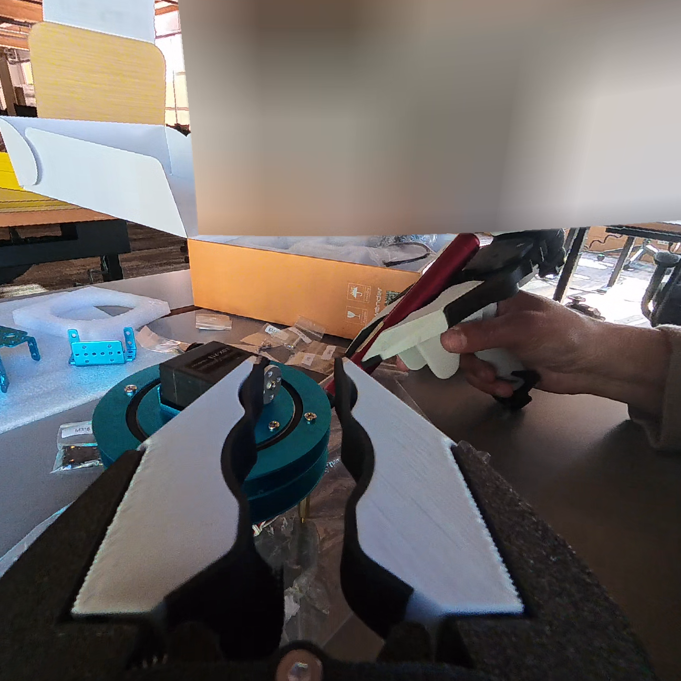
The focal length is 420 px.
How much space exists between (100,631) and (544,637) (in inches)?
2.47

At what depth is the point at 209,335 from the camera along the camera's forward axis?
0.476 m

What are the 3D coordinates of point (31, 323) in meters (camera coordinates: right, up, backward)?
(-0.328, 0.014, -0.428)

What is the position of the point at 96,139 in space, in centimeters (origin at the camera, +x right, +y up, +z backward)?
(-40.0, 31.5, -71.4)

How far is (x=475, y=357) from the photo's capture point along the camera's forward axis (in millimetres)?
366

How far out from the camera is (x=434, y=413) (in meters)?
0.371

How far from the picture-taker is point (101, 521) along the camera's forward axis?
68 millimetres

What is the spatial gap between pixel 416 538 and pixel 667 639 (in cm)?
22.6

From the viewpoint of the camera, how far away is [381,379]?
0.419 m

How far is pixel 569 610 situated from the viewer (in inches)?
2.38

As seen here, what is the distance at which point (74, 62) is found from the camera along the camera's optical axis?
106.5 centimetres

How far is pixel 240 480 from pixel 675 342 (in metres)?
0.354

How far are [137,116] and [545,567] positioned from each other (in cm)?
145.1

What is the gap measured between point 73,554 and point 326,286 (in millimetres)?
433

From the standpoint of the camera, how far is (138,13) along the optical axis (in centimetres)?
114.7

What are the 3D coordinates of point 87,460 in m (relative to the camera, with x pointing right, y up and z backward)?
(-0.172, -0.083, -0.263)

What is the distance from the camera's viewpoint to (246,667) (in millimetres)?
46
